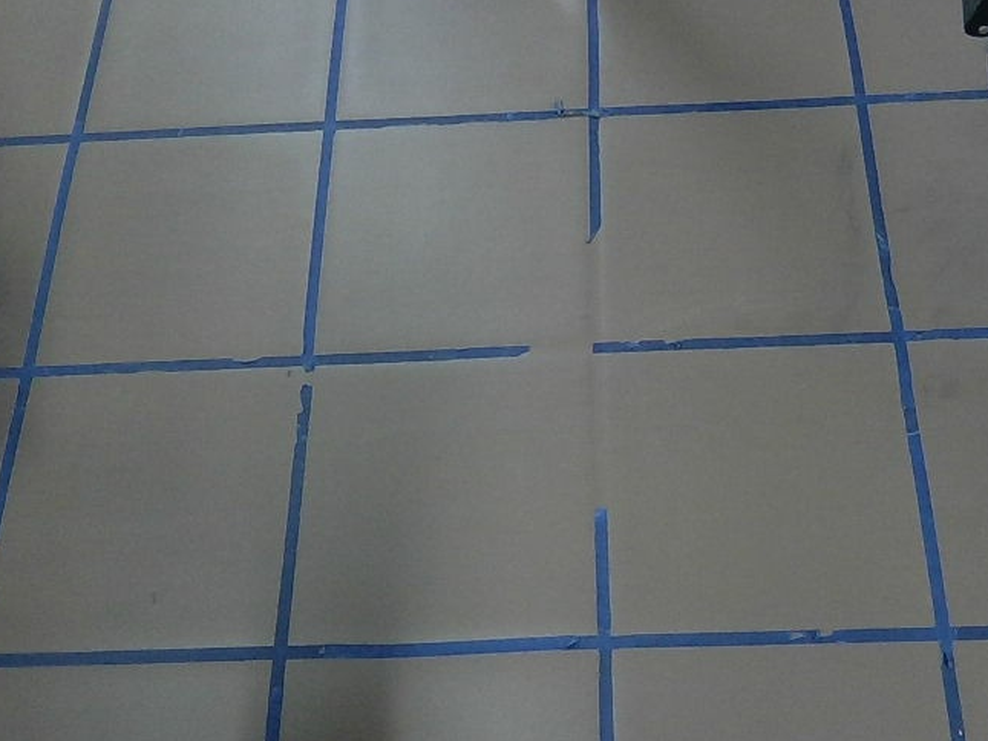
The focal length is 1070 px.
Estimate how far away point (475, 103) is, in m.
0.99
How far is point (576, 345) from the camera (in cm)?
88.4
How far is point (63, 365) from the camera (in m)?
0.90
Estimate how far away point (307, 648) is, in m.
0.80
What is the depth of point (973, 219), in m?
0.91
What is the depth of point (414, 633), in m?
0.80
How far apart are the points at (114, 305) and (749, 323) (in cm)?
54.7
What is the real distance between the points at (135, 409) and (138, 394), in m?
0.01
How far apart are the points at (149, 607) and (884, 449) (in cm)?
57.7
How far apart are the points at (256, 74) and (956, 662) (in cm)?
80.6
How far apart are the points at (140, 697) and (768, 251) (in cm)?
60.5
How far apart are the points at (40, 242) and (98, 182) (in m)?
0.08
